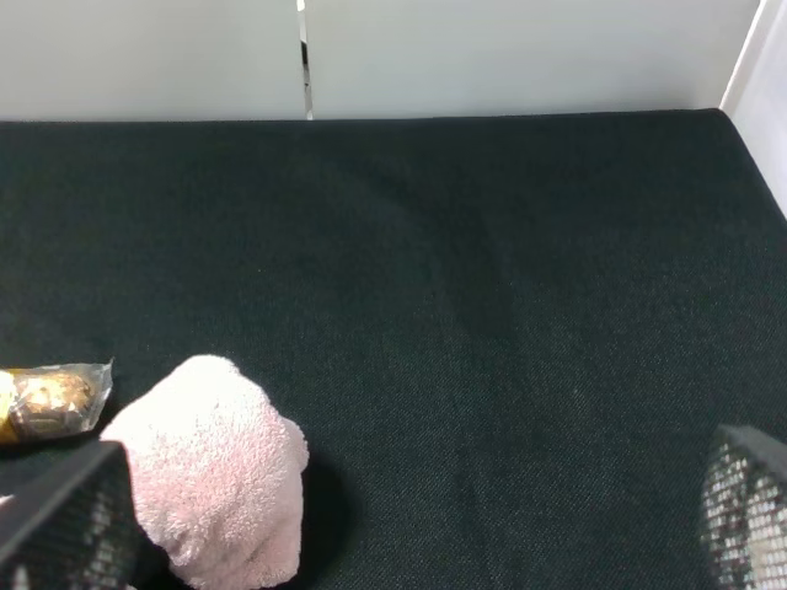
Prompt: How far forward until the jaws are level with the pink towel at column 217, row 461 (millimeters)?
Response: approximately 194 millimeters

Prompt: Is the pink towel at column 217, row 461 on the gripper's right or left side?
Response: left

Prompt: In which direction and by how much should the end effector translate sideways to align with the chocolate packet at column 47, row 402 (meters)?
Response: 0.198 meters to the left

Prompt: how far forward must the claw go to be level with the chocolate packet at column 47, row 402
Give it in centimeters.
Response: approximately 27.0 centimeters

